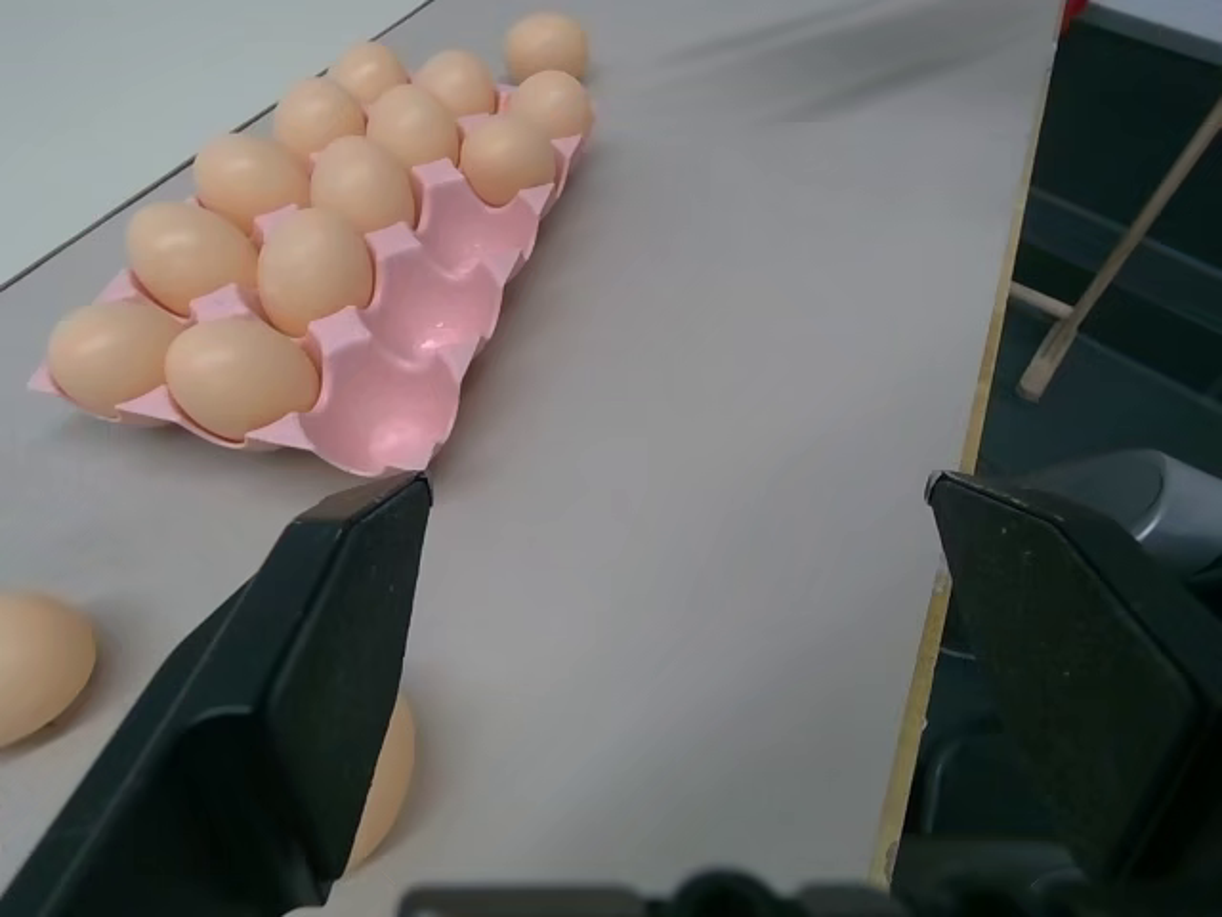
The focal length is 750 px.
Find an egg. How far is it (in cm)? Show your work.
Position in the image: (235, 373)
Opposite edges: (175, 401), (298, 347)
Apparent size = sqrt((298 - 175)**2 + (401 - 347)**2) = 134 px
Physical size ~ 3.9 cm
Depth = focal length * physical size / apparent size = 750 * 3.9 / 134 = 21.8 cm
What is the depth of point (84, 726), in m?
0.19
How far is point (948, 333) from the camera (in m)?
0.30
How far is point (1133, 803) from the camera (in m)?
0.07
